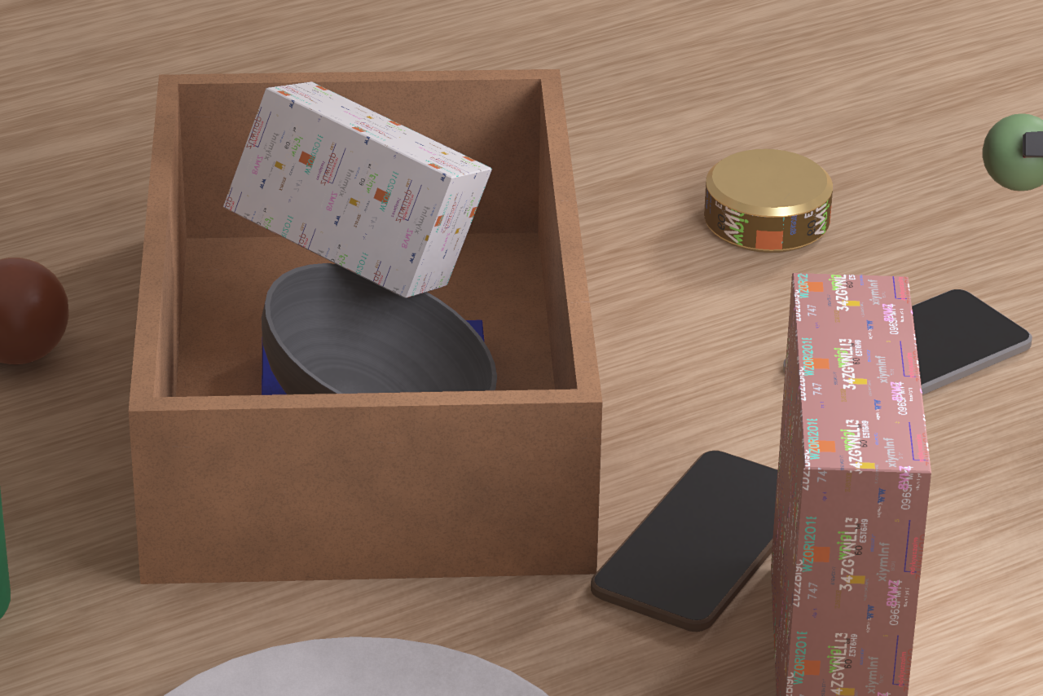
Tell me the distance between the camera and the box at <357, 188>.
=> 1.87 meters or so.
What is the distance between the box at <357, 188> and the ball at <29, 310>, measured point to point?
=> I get 0.22 meters.
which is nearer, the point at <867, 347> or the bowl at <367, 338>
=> Pretty sure it's the point at <867, 347>.
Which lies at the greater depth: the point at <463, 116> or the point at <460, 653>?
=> Looks like the point at <463, 116>.
